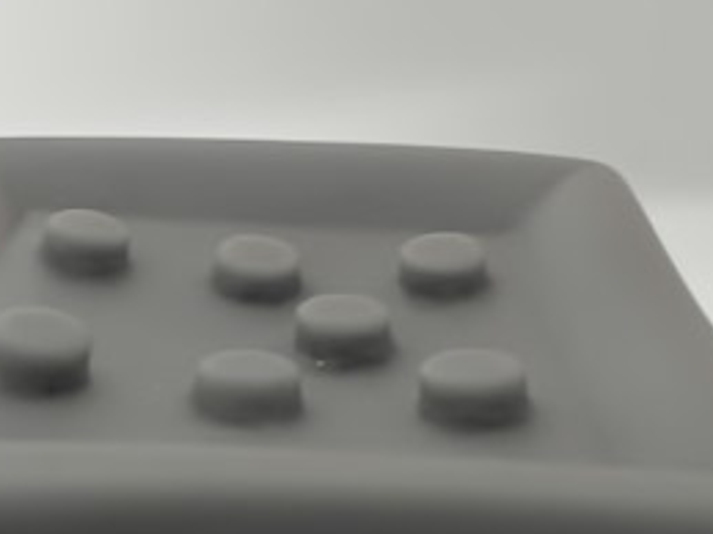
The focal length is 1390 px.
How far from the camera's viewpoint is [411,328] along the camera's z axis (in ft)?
0.288

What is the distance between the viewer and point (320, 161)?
0.103 metres

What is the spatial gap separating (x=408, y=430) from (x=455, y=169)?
0.033 m

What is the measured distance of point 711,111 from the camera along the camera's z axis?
9.01 inches

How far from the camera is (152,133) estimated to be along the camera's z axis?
0.226 metres

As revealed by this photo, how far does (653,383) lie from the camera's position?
0.082 metres

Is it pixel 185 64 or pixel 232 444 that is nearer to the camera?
pixel 232 444

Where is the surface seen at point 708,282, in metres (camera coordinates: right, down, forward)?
(0.059, 0.002, 0.240)

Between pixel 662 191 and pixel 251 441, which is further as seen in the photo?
pixel 662 191

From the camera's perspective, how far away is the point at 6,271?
0.091 metres

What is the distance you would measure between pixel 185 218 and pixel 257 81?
12.7 centimetres

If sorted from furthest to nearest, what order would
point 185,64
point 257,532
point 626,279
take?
point 185,64 → point 626,279 → point 257,532

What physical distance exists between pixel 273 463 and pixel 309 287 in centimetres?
2.3

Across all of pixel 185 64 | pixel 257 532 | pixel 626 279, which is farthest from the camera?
pixel 185 64

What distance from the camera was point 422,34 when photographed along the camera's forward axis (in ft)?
0.729

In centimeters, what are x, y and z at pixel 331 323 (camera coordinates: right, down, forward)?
(-0.1, 0.3, 8.3)

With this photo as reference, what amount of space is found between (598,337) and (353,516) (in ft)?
0.081

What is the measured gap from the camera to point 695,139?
231mm

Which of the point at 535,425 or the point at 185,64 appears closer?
the point at 535,425

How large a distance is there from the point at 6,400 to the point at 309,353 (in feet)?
0.059

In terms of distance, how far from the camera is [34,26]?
0.720 feet

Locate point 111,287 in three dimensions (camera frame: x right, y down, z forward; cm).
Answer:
(-1.6, 0.1, 9.0)
